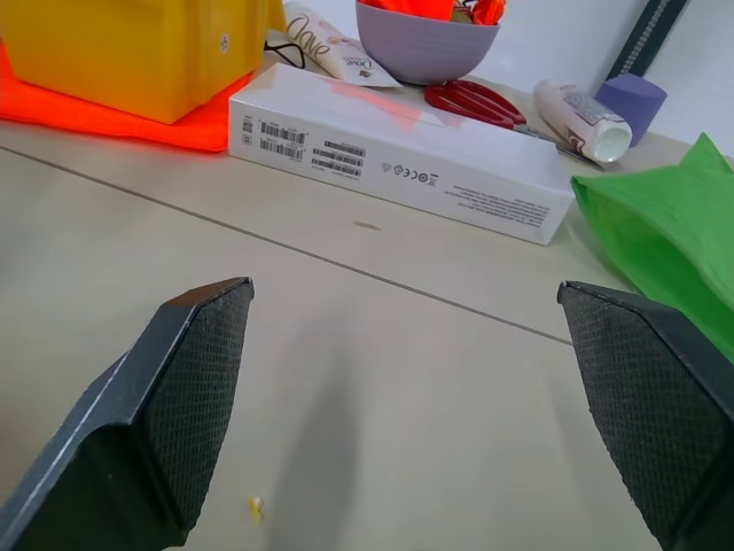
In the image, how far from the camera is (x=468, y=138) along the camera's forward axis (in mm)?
278

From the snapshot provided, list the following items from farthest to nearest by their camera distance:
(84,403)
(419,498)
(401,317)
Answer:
(401,317)
(419,498)
(84,403)

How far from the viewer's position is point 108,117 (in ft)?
0.84

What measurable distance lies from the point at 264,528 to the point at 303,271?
4.24 inches

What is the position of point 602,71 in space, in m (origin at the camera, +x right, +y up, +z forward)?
(0.374, 0.315, 0.692)

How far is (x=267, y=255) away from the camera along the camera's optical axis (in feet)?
0.67

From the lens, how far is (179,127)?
26.6 centimetres

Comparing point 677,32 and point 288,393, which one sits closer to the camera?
point 288,393

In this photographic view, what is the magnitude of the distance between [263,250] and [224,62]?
181mm

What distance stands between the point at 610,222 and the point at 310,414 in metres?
0.20

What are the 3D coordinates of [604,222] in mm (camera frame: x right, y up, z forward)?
(134, 29, 246)

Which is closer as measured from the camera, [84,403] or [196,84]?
[84,403]

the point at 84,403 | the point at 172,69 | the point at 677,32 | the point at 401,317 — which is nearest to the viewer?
the point at 84,403

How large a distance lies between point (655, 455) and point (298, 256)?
0.16m

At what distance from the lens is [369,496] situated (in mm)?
128

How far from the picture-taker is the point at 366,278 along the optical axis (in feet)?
0.67

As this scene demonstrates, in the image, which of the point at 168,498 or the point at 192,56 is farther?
the point at 192,56

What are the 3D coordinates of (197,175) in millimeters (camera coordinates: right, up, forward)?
(-89, 54, 246)

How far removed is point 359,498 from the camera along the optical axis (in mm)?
126

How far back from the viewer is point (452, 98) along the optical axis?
41.9 centimetres

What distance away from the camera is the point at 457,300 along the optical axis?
8.14 inches

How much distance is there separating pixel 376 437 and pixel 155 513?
8.8 centimetres

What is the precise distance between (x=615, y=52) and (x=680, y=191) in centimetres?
53.7
